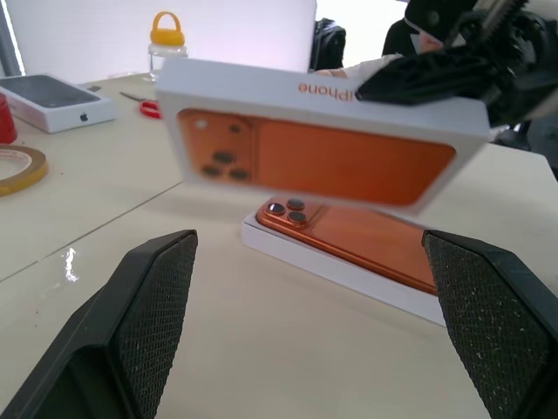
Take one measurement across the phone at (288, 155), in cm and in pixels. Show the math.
Actual size ≈ 15.2 cm
Edge pixels: (183, 141), (437, 177)
Apparent size = √((437 - 183)² + (177 - 141)²) = 257 px
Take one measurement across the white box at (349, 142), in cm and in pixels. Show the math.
Actual size ≈ 16.9 cm
Edge pixels: (163, 115), (469, 160)
Apparent size = √((469 - 163)² + (160 - 115)²) = 309 px
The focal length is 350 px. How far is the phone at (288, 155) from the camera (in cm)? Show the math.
Depth = focal length × actual size / apparent size = 350 × 15.2 / 257 = 20.7 cm
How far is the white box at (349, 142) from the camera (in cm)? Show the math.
Depth = focal length × actual size / apparent size = 350 × 16.9 / 309 = 19.1 cm
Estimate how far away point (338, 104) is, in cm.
17.6
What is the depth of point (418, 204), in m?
0.234
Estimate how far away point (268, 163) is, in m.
0.213
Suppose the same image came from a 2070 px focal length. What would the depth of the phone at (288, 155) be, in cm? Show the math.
Depth = focal length × actual size / apparent size = 2070 × 15.2 / 257 = 122.4 cm
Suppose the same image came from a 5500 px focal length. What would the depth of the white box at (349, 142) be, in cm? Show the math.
Depth = focal length × actual size / apparent size = 5500 × 16.9 / 309 = 300.8 cm
